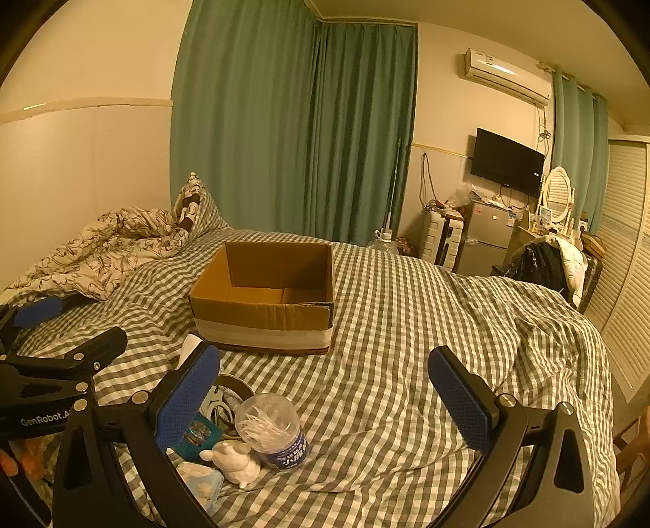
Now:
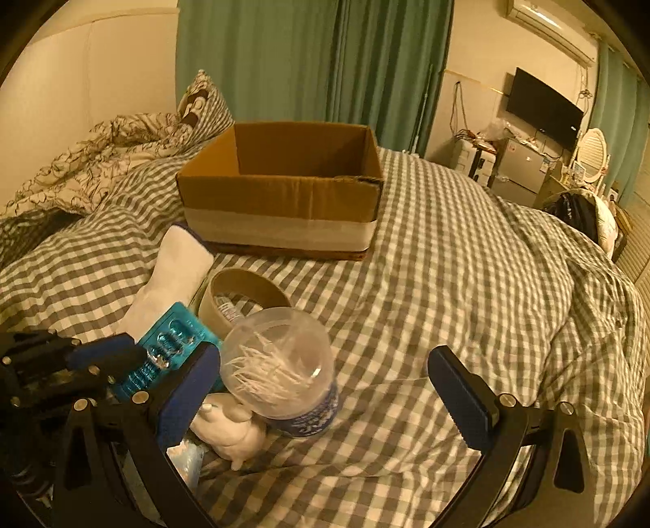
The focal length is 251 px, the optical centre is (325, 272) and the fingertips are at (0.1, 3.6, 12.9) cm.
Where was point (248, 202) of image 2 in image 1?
[242, 319]
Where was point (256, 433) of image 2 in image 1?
[255, 464]
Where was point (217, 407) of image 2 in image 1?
[230, 446]
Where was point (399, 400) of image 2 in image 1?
[347, 445]
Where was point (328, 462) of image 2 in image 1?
[302, 483]
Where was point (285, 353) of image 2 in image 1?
[272, 419]
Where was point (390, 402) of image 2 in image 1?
[341, 446]
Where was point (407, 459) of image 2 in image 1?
[355, 482]
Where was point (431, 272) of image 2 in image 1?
[377, 358]
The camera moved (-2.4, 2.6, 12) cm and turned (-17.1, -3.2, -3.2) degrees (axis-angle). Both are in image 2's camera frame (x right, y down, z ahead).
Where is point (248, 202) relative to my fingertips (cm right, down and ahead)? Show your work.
Match in image 1: (242, 319)
Lens distortion: too large to triangulate
Estimated depth ≈ 23.5 cm
Right of the camera ≈ -7.6 cm
Down from the camera ≈ -7.0 cm
Offset = (right, down, depth) − fingertips = (-7.6, -7.0, 23.5) − (0.1, 3.6, 12.9) = (-7.7, -10.6, 10.6) cm
Would the fingertips close on that exact spot? no
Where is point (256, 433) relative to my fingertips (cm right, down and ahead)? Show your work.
Match in image 1: (255, 464)
Lens distortion: too large to triangulate
Estimated depth ≈ 13.7 cm
Right of the camera ≈ -4.5 cm
Down from the camera ≈ 10.7 cm
Offset = (right, down, depth) − fingertips = (-4.5, 10.7, 13.7) − (0.1, 3.6, 12.9) = (-4.6, 7.1, 0.8) cm
Would the fingertips close on that exact spot? no
